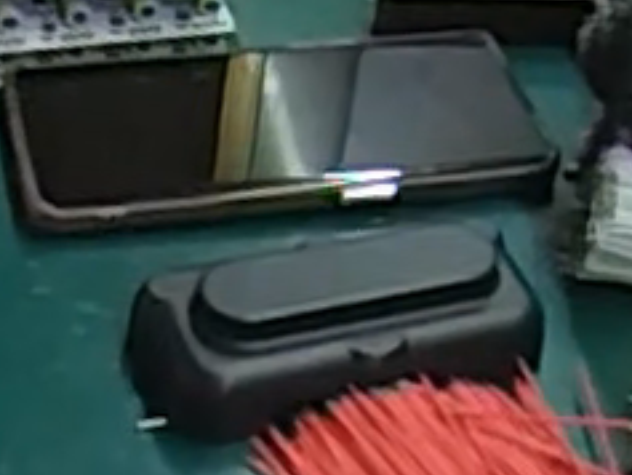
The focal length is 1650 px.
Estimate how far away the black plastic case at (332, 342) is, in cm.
43.6
